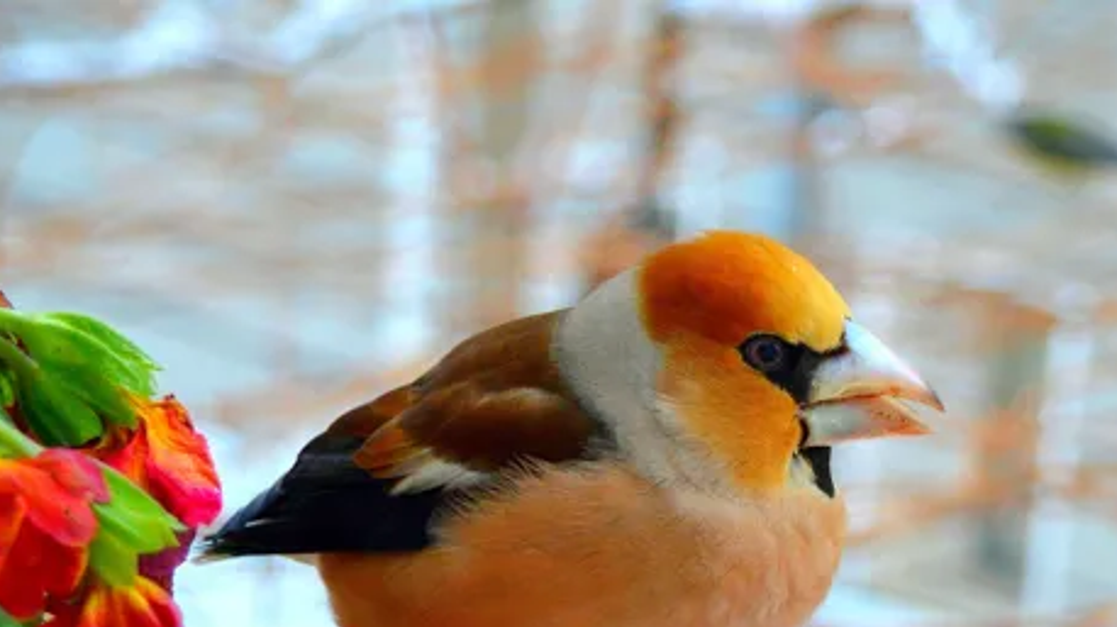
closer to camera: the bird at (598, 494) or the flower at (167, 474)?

flower

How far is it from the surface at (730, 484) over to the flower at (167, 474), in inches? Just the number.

6.1

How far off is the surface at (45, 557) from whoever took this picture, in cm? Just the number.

39.2

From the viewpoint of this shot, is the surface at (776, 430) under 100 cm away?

yes

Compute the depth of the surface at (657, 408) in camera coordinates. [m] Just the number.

0.558

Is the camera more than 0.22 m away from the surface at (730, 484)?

yes

